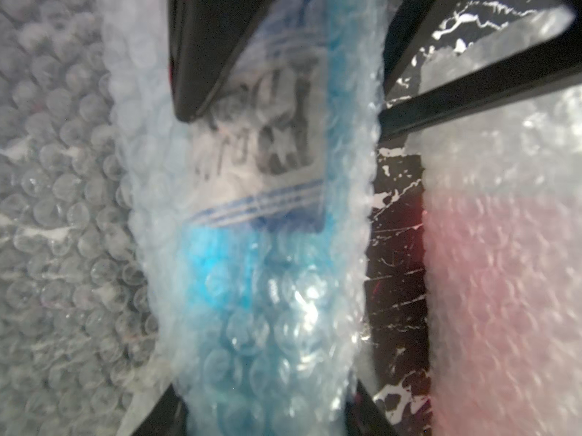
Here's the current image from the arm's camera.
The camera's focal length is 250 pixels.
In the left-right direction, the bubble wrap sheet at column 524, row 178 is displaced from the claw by 8.5 cm right.
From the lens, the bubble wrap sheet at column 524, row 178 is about 8.0 cm away.
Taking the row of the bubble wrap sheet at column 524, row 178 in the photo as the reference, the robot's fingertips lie below it.
